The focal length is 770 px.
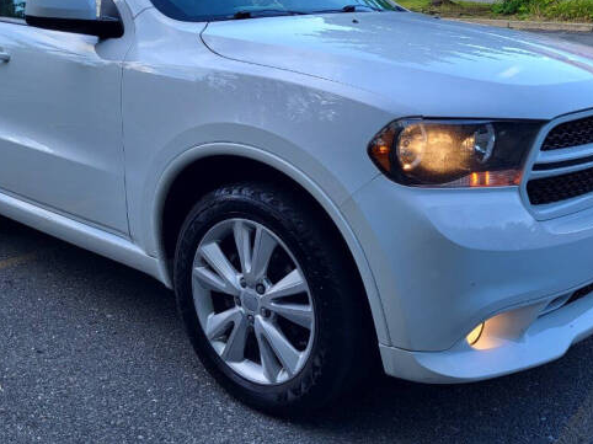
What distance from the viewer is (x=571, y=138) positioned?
241 cm

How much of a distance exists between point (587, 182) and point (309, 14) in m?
1.39

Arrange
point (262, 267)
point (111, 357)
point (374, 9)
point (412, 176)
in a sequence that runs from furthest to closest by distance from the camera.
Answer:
point (374, 9) > point (111, 357) > point (262, 267) > point (412, 176)

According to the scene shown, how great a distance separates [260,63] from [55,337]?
1.57 metres

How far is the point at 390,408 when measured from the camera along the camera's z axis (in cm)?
281

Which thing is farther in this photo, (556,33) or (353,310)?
(556,33)

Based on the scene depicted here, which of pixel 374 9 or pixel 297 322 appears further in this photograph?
pixel 374 9

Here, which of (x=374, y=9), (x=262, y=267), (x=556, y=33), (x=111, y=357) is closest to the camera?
(x=262, y=267)

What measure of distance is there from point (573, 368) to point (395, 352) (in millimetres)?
1136

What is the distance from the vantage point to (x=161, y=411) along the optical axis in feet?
9.03

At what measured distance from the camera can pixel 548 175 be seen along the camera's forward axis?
91.0 inches

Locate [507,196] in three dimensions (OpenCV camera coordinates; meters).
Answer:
(0.60, -0.07, 2.23)

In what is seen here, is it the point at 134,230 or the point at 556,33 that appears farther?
the point at 556,33

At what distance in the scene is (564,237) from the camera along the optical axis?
2306 mm

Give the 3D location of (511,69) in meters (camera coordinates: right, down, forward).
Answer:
(0.67, -0.48, 2.44)

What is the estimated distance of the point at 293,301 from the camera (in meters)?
2.55

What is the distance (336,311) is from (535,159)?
0.73 meters

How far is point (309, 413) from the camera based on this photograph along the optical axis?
2602 millimetres

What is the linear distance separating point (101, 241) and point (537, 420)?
1787 mm

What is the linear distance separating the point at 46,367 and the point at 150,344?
0.44 m

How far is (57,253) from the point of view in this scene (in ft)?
14.0

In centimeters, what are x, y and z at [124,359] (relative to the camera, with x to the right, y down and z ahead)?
(-69, 55, 312)

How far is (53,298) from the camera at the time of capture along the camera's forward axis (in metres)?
3.68
